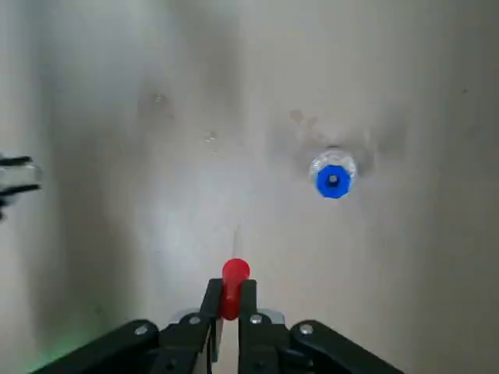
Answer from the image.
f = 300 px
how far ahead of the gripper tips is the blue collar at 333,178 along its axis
I'd say 176 mm.
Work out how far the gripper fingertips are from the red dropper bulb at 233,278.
Around 10 mm, I'd say.
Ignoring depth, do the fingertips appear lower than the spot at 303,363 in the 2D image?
No.
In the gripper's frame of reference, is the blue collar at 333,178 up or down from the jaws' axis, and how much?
A correction of 45 mm up.
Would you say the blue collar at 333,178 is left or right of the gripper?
The blue collar at 333,178? right.
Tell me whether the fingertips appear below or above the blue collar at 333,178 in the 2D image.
The fingertips appear below the blue collar at 333,178 in the 2D image.
